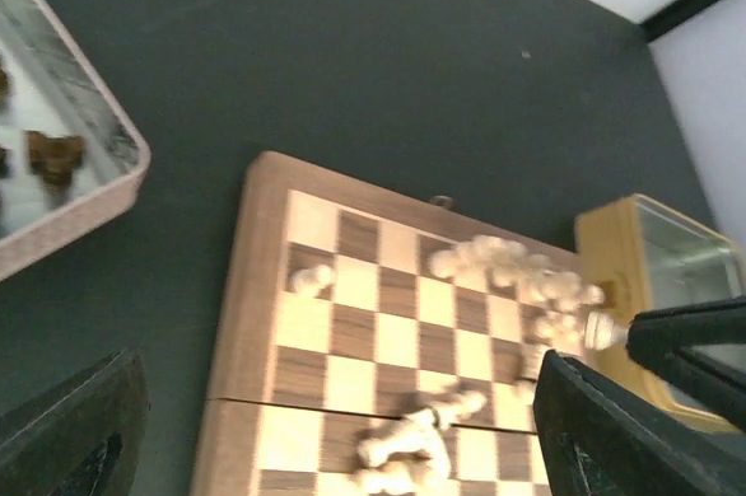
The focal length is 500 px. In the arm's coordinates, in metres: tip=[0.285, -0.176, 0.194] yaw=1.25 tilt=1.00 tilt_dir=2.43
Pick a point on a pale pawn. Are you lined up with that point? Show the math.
Pale pawn: pixel (308, 282)
Going straight down, the gripper lands at: (151, 420)
Gap right in the picture ≈ 0.061 m
Gap up in the picture ≈ 0.069 m
Picture right, in the arm's axes = (cos(yaw), sin(yaw)) = (cos(1.25), sin(1.25)) = (0.315, 0.949)
Picture up, in the arm's axes = (-sin(yaw), cos(yaw)) = (-0.949, 0.315)
Move = gap right × picture right + gap up × picture up = 0.061 × (0.315, 0.949) + 0.069 × (-0.949, 0.315) = (-0.046, 0.080) m
New position = tip + move = (0.285, -0.176) + (-0.046, 0.080) = (0.239, -0.096) m
Length of the move = √((-0.046)² + 0.080²) = 0.092 m
Lined up (within 0.02 m)? 0.092 ≥ 0.02, so no
